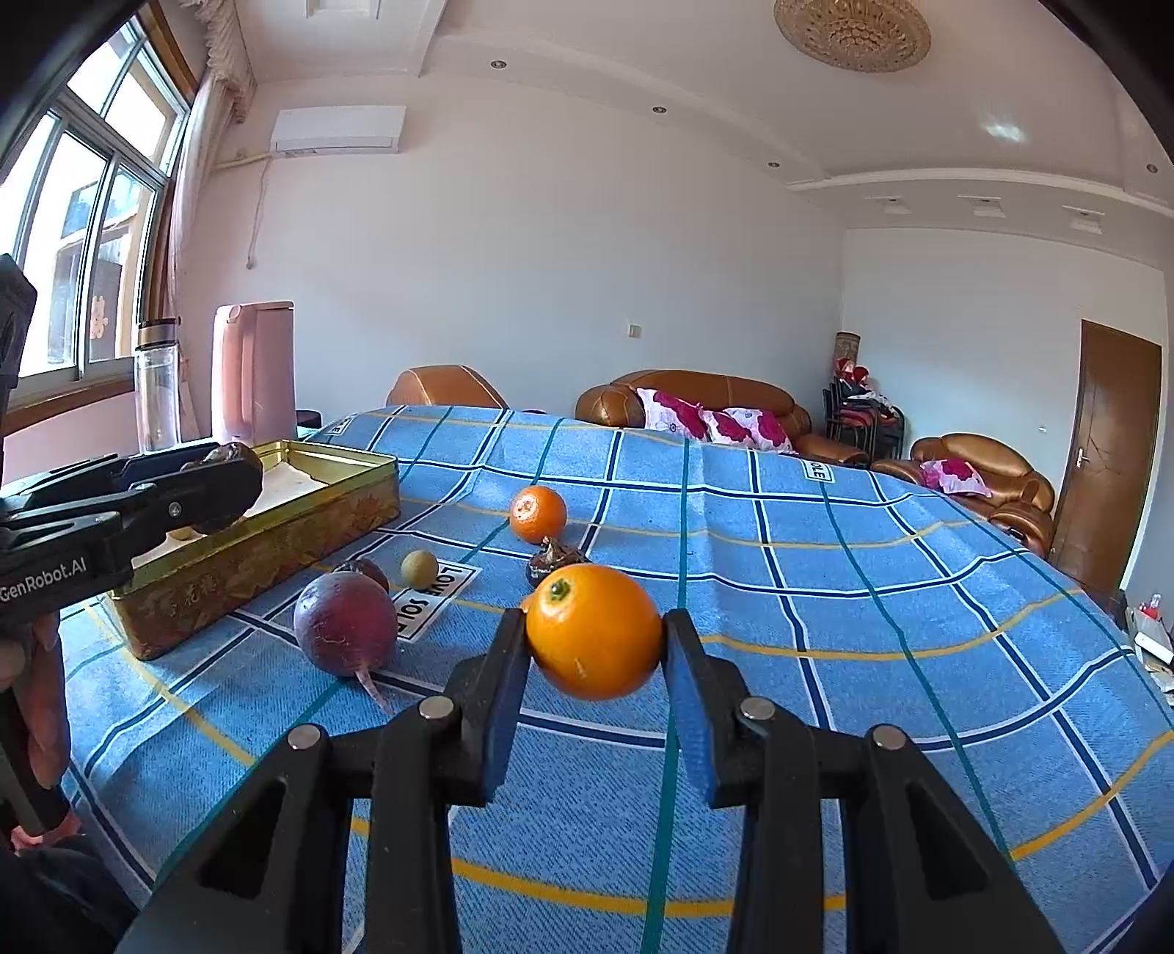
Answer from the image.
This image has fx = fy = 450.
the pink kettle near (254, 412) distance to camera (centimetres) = 45.4
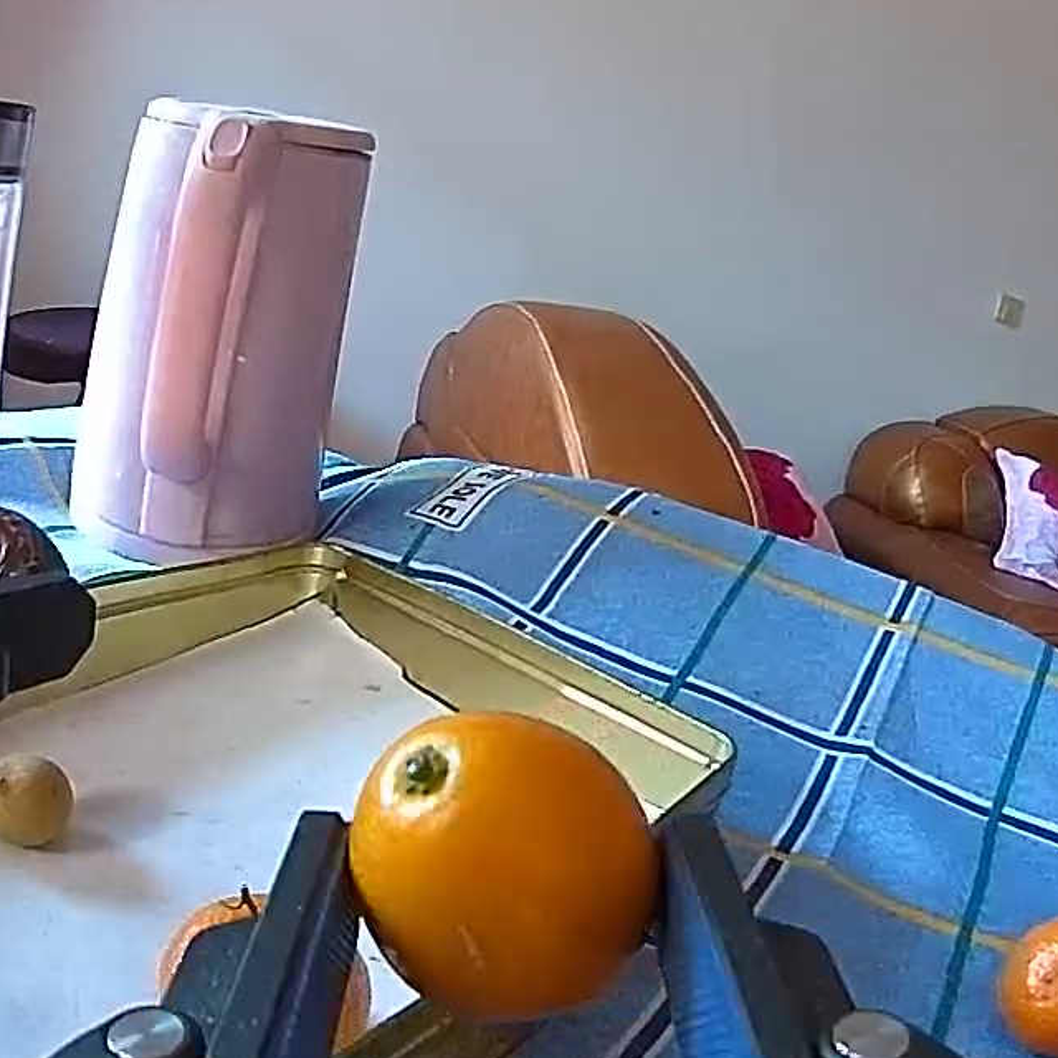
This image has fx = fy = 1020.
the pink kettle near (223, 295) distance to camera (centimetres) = 40.0
